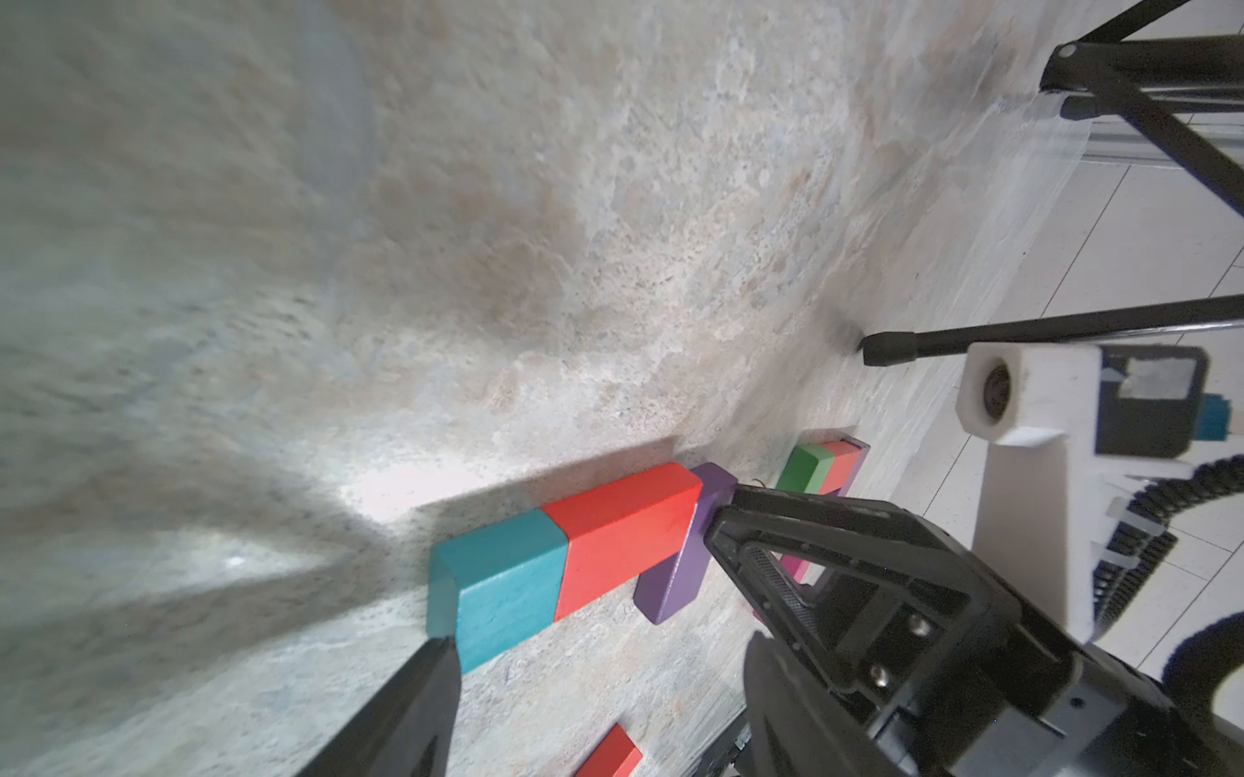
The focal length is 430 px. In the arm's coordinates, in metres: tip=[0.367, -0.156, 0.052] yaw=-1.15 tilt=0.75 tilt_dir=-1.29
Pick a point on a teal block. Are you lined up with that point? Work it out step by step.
Teal block: pixel (506, 579)
Where the gripper would land, going straight down: (543, 584)
Offset right in the picture: about -0.010 m
Offset up in the picture: about 0.010 m
Picture right, in the arm's axes = (cos(yaw), sin(yaw)) = (cos(-1.15), sin(-1.15)) = (0.408, -0.913)
Picture up, in the arm's axes = (-sin(yaw), cos(yaw)) = (0.913, 0.408)
Move = offset right * picture right + offset up * picture up = -0.010 * (0.408, -0.913) + 0.010 * (0.913, 0.408) = (0.005, 0.013) m
Goal = tip + move = (0.367, -0.156) + (0.005, 0.013) = (0.372, -0.143) m
Distance to move = sqrt(0.005^2 + 0.013^2) = 0.014 m
Lined up (within 0.02 m)? 0.014 < 0.02, so yes
